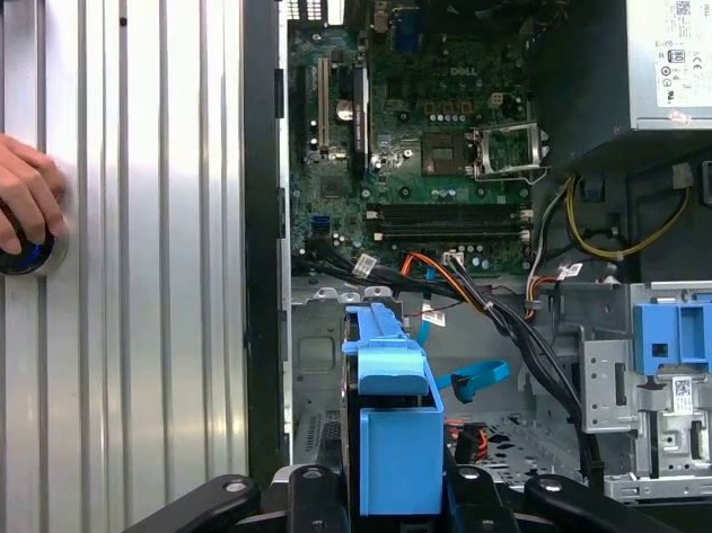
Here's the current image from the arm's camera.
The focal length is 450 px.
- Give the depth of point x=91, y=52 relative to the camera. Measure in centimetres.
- Approx. 44.8 centimetres
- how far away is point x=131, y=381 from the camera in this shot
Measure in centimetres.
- Approx. 43.5 centimetres
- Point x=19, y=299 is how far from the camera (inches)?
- Approx. 17.0 inches
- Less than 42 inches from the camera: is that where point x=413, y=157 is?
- Yes
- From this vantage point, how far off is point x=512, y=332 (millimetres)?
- Approx. 374 millimetres
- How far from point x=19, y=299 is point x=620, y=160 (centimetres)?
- Approx. 57.0 centimetres
